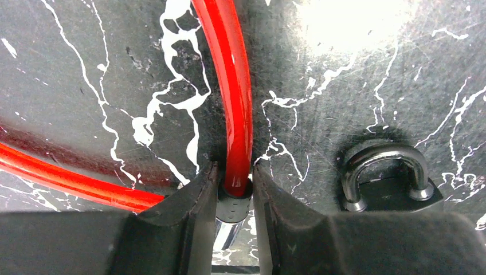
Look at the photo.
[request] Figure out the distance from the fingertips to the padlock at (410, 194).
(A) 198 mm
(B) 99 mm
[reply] B
